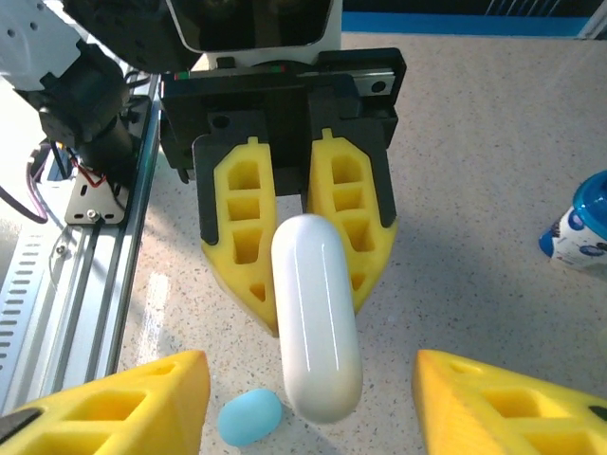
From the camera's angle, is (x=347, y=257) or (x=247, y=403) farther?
(x=247, y=403)

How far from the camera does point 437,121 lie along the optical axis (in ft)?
1.712

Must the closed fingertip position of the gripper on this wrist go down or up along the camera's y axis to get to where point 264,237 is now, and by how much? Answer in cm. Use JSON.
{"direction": "up", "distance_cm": 3.3}

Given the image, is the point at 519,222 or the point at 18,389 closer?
the point at 18,389

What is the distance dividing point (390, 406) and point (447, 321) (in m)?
0.109

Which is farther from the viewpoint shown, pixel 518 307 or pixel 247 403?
pixel 518 307

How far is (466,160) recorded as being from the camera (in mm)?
494

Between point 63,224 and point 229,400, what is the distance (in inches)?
11.02

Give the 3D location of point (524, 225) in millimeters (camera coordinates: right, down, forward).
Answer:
(271, -8, 456)

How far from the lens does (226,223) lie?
0.392 feet

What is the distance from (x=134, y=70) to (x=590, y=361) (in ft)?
2.204

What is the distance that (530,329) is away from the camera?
0.401m

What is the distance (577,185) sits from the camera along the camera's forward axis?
48.5 centimetres

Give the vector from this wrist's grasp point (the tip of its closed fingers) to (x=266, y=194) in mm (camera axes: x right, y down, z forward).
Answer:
(-14, -47, 30)

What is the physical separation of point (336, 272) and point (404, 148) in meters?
0.432

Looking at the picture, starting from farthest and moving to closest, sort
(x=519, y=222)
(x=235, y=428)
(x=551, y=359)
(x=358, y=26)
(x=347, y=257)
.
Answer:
(x=358, y=26)
(x=519, y=222)
(x=551, y=359)
(x=235, y=428)
(x=347, y=257)

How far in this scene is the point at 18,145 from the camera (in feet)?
1.581

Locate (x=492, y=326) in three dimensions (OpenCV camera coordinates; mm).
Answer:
(204, 104, 401)

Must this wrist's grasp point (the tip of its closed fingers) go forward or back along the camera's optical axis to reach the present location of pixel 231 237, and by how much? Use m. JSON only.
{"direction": "forward", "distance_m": 0.026}

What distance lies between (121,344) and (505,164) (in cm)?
51.5

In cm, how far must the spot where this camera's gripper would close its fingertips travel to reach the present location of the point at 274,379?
30.1

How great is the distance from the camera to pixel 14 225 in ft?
1.407

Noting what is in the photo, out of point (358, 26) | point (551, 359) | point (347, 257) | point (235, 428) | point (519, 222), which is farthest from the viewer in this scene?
point (358, 26)

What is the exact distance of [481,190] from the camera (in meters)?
0.475

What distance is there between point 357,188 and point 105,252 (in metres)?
0.383

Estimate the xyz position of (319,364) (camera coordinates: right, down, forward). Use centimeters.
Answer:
(0.4, 3.4, 9.6)

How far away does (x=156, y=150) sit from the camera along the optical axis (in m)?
0.484
